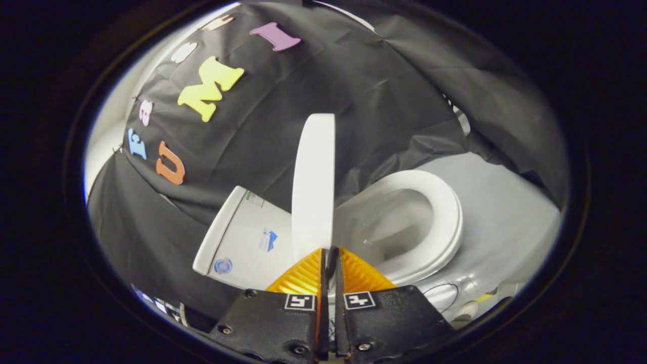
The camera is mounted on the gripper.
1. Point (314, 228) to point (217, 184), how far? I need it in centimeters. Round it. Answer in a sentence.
The distance separating point (314, 228) and point (217, 184) is roughly 108 cm.
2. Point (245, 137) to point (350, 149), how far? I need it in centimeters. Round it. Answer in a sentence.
The distance separating point (245, 137) and point (350, 149) is roughly 65 cm.
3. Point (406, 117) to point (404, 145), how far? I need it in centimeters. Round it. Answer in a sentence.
The distance separating point (406, 117) and point (404, 145) is roughly 23 cm.
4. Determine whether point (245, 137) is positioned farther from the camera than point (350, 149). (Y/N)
N
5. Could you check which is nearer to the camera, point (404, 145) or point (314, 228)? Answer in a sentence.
Of point (404, 145) and point (314, 228), the shallower in depth is point (314, 228).
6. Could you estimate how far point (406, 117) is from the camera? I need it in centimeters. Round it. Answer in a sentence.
The depth at point (406, 117) is 81 cm.
